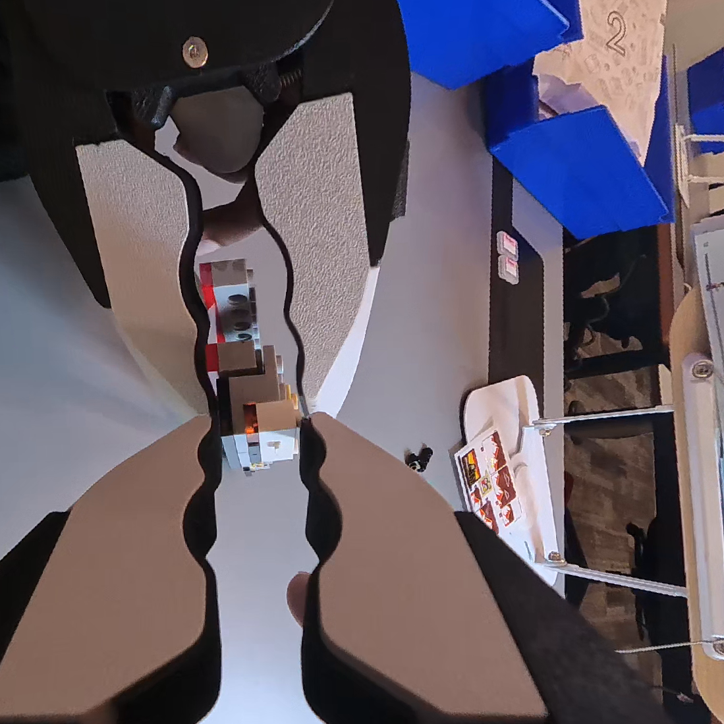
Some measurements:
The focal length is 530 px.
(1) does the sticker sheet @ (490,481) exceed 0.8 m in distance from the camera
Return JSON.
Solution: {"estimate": false}
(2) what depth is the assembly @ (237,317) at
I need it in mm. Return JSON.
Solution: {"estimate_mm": 157}
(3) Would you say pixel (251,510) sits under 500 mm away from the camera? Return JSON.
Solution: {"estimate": true}
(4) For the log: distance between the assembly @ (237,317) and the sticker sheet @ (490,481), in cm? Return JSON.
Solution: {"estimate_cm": 38.6}
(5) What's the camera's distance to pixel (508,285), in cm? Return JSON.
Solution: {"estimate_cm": 60.2}
